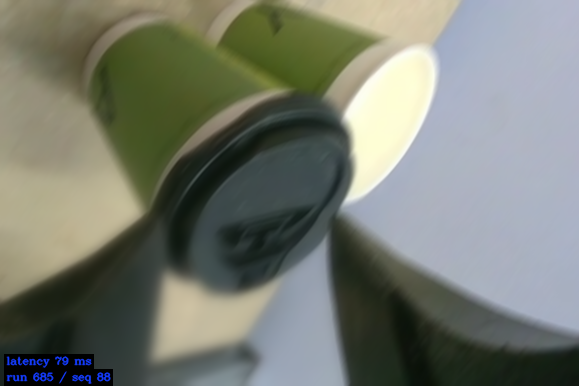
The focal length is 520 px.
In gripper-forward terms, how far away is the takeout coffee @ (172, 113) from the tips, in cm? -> Moving straight along its axis, the tool tip reaches the level of the takeout coffee @ (172, 113) after 5.3 centimetres.
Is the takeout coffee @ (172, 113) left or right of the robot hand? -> Aligning the TCP with the takeout coffee @ (172, 113) requires a shift to the left.
